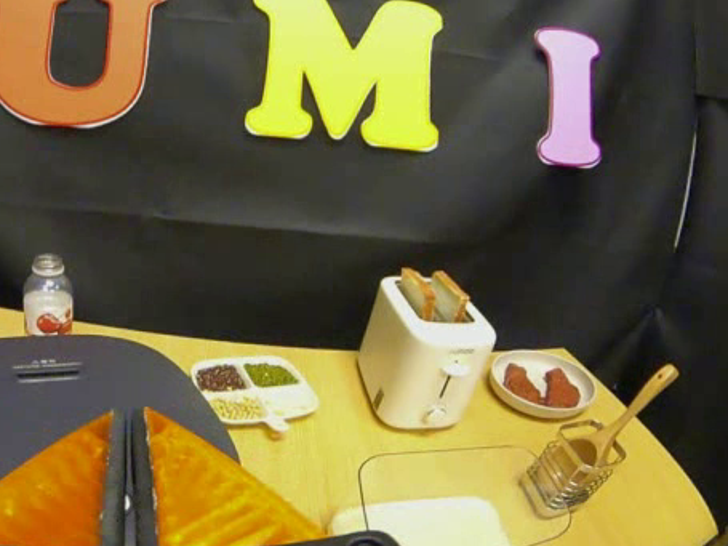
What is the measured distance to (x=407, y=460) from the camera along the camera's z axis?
57.3 cm

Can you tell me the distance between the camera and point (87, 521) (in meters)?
0.079

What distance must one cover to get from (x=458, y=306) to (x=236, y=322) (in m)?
0.400

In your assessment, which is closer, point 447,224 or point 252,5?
point 252,5

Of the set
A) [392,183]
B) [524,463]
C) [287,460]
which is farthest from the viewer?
[392,183]

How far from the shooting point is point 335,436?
1.946 feet

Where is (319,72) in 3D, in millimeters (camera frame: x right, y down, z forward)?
(-54, -355, 758)

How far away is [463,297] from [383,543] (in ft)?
1.912

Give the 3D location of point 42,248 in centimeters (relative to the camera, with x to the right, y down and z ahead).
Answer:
(-50.7, -3.3, 69.8)

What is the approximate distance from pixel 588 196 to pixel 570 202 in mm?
43

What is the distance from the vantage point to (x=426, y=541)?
0.438 metres

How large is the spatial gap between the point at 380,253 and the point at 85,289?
1.635 feet

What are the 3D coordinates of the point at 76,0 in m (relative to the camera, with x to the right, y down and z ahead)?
(-0.411, -0.481, 0.589)

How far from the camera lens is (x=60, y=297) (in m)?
0.509

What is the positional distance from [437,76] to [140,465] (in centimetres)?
84.0

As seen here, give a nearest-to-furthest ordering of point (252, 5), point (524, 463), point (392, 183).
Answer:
1. point (524, 463)
2. point (252, 5)
3. point (392, 183)

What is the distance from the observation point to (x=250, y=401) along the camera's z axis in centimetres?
61.4

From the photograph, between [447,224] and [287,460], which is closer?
[287,460]

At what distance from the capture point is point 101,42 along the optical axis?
629mm

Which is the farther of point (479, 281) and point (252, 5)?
point (479, 281)

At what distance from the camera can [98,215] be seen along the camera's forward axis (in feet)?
2.345

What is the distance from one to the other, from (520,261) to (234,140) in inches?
22.49

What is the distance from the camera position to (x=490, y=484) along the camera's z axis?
552 millimetres
